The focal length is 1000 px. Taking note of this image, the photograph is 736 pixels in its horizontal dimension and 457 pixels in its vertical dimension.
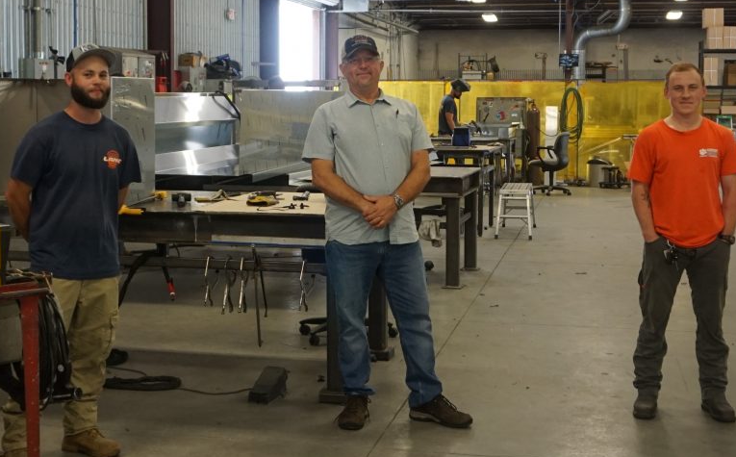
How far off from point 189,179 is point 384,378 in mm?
3347

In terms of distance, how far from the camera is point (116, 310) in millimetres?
3857

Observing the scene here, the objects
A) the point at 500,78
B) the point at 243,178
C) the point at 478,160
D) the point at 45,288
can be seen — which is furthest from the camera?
the point at 500,78

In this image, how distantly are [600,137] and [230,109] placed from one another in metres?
8.58

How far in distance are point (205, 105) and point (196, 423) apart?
5.94 metres

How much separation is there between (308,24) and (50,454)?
1670 cm

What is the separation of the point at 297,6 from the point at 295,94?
1095 centimetres

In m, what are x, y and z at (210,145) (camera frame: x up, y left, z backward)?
(0.82, 1.55, -9.90)

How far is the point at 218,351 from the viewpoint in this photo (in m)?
5.56

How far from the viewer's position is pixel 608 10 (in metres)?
23.6

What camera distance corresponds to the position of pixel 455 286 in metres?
7.33

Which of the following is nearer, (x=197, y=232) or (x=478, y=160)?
(x=197, y=232)

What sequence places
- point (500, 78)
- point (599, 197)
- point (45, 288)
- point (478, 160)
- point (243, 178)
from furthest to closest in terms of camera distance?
point (500, 78) → point (599, 197) → point (478, 160) → point (243, 178) → point (45, 288)

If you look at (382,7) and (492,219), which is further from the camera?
(382,7)

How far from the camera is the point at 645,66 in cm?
2799

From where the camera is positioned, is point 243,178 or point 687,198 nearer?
point 687,198

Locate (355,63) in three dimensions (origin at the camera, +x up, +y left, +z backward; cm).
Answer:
(66, 5, -402)

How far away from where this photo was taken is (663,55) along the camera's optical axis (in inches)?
1100

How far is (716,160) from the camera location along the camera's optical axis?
13.5ft

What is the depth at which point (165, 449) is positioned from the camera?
396cm

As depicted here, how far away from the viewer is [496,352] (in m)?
5.50

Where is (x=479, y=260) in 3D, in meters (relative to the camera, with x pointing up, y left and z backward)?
(-0.27, -0.96, -8.61)

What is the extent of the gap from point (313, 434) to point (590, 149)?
44.8 ft
